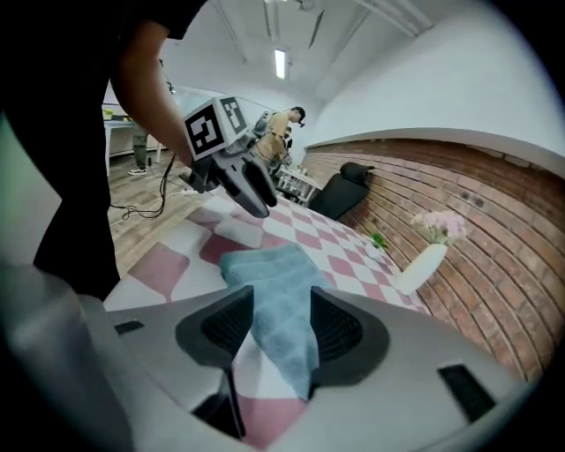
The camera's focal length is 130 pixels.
What's the range from the camera to the spot at 320,193?
1: 1.205m
2: 0.574m
-> 1
From where the camera is, is the spot at 321,138 the more distant one compared to the spot at 199,272?
1: Yes
2: No
-> 1
Is the camera more than 0.3m away from the spot at 224,158?
1: Yes
2: No
-> 2
What distance is the spot at 358,151 from the camera at?
1: 1.681m
2: 2.406m
3: 1.174m
-> 3
Is it the spot at 312,109 or the spot at 321,228 that's farther from the camera?
1: the spot at 312,109
2: the spot at 321,228
-> 1
Estimate the real-world distance between the spot at 321,228 and the spot at 320,193.
1: 0.519m
2: 0.814m
3: 1.275m
-> 2
